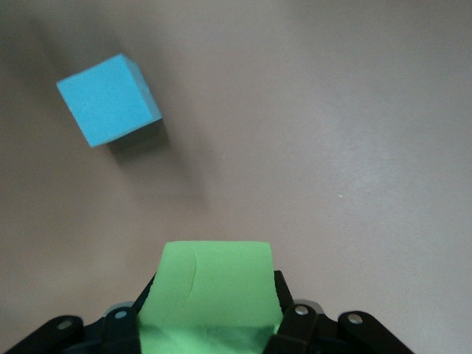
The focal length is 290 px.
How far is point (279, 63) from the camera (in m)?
0.29
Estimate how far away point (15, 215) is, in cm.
34.8
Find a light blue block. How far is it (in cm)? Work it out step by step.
Pixel: (108, 99)
Opposite edges: (93, 66), (125, 134)
Size in pixels = sqrt((125 - 93)^2 + (134 - 66)^2) = 75 px
Actual size: about 6.1 cm
Depth = focal length * actual size / size in pixels = 290 * 6.1 / 75 = 23.6 cm
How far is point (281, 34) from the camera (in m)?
0.28
